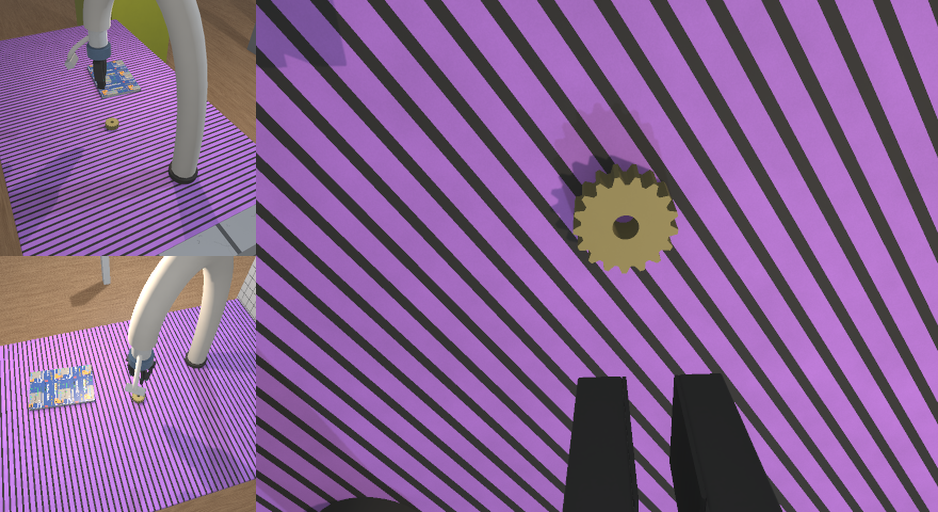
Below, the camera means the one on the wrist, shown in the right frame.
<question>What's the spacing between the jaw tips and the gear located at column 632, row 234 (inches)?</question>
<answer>6.4 inches</answer>
